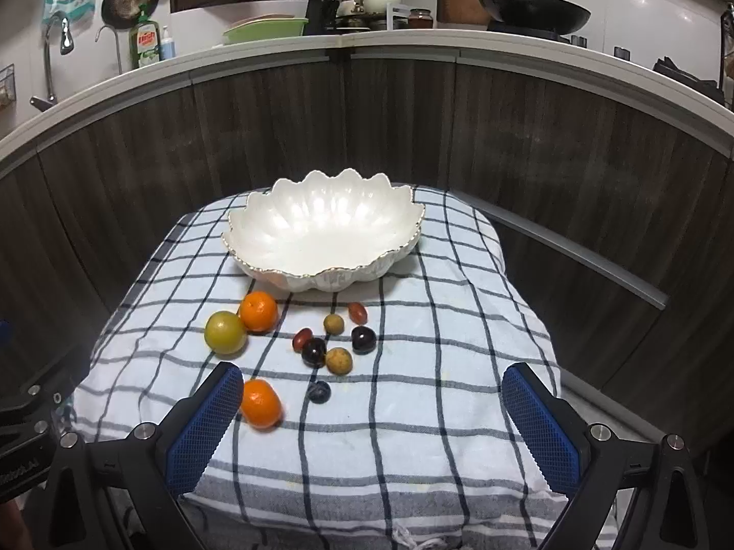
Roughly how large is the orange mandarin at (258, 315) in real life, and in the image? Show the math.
True size ≈ 4.9 cm
Edges: (258, 290), (258, 333)
Apparent size = 333 - 290 = 43 px
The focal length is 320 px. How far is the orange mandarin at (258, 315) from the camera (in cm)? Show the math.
Distance from the camera = focal length · true size / apparent size = 320 · 4.9 / 43 = 36.5 cm
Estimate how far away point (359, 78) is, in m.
0.77
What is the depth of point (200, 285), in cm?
41.1
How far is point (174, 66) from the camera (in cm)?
47.3
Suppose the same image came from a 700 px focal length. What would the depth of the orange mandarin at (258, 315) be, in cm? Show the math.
Distance from the camera = focal length · true size / apparent size = 700 · 4.9 / 43 = 79.8 cm
